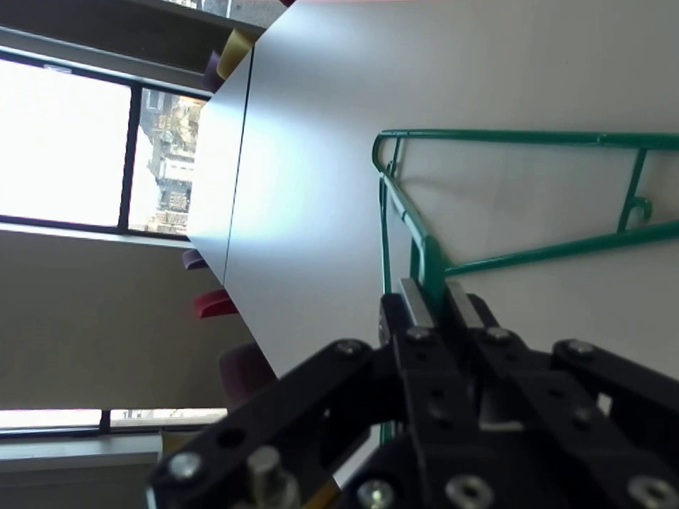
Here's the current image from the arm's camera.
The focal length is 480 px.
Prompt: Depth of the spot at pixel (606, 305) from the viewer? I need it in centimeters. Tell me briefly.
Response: The spot at pixel (606, 305) sits 29.0 centimeters from the camera.

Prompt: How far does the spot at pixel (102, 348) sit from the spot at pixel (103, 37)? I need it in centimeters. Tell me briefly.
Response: distance from the spot at pixel (103, 37) to the spot at pixel (102, 348) is roughly 195.3 centimeters

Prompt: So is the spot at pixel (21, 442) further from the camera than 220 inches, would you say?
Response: no

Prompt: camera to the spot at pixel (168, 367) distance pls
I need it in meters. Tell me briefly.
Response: The estimated depth of the spot at pixel (168, 367) from the camera is 3.379 meters.

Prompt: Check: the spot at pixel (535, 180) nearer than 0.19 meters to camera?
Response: no

